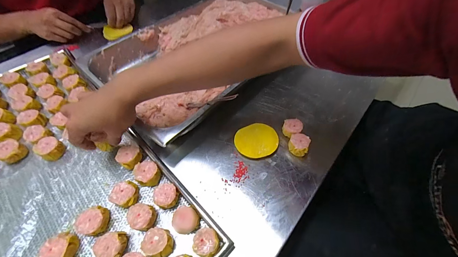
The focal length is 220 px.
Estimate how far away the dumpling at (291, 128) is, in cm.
45.3
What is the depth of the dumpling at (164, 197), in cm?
36.6
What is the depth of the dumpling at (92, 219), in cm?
34.0
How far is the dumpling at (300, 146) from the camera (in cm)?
43.1
